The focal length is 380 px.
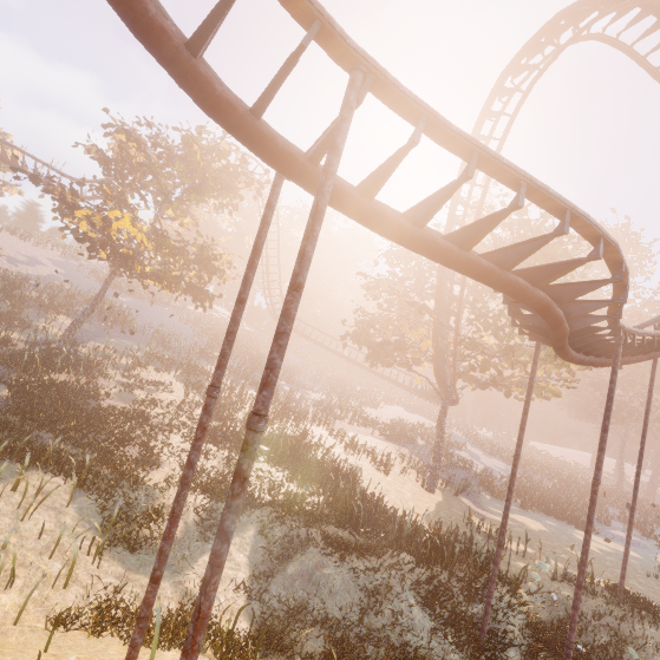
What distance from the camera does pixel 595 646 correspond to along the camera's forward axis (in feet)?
41.6

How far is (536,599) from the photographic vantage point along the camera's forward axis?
13.9 meters

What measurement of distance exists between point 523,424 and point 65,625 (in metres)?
12.6

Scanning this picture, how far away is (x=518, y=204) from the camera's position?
5048 millimetres

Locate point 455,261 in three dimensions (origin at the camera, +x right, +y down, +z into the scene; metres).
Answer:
(1.94, -1.06, 5.85)

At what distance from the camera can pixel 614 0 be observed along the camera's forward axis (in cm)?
1440

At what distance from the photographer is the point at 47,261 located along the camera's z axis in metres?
43.3

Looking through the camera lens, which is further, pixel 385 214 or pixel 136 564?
pixel 136 564

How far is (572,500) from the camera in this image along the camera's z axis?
35126 mm

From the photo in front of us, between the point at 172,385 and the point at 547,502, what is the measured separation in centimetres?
3174

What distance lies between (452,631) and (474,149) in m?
12.9

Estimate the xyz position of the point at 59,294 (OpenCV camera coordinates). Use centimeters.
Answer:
(-2415, -315, 3394)

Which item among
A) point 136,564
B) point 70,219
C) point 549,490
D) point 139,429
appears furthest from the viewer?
point 549,490

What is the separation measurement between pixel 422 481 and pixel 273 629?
1750cm

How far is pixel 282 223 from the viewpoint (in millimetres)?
65447

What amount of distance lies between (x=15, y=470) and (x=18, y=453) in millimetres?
730

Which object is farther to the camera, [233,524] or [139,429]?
[139,429]

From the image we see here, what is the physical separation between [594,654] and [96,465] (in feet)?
56.8

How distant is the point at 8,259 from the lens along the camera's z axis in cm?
3666

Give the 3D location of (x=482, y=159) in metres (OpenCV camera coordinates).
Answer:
(1.98, -2.21, 4.92)

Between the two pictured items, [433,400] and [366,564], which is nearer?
[366,564]

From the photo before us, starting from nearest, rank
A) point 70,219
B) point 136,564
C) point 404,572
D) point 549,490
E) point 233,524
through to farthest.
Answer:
point 233,524
point 136,564
point 404,572
point 70,219
point 549,490

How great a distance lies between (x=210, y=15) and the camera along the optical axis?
3855 mm
